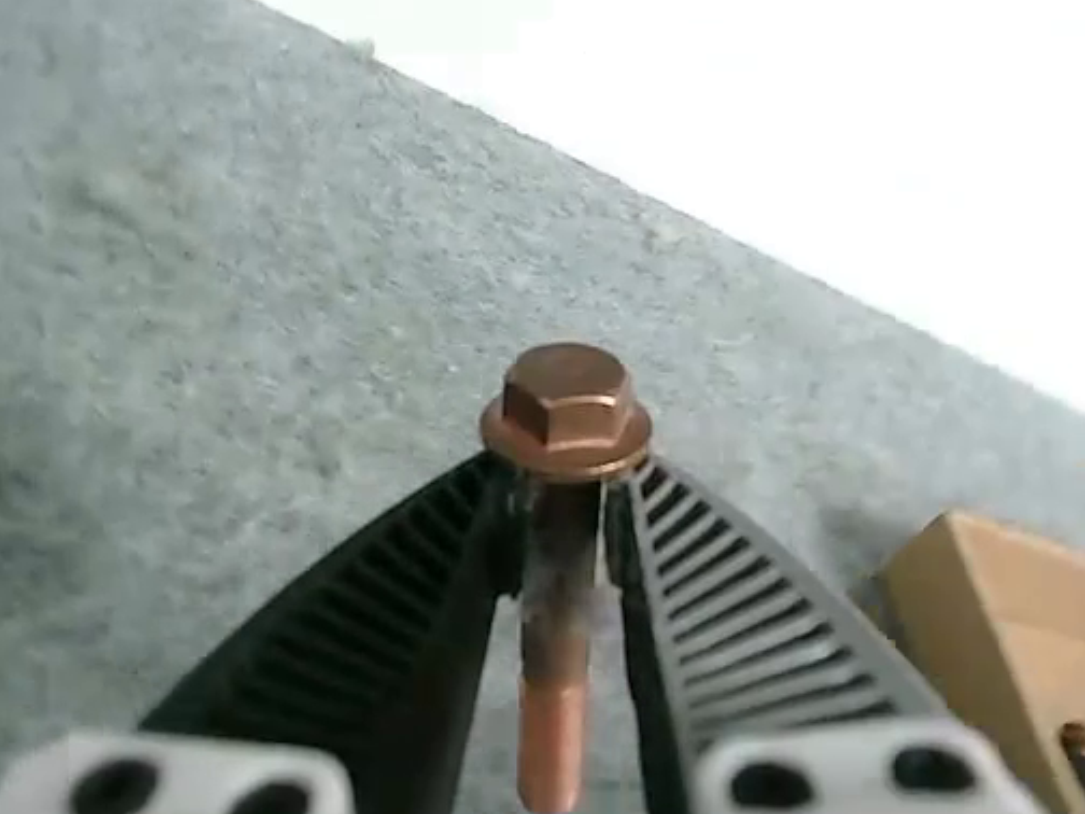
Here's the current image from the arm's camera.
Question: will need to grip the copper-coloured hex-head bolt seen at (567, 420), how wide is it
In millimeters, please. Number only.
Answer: 19

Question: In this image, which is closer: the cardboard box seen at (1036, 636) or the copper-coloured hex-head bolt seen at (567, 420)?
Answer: copper-coloured hex-head bolt

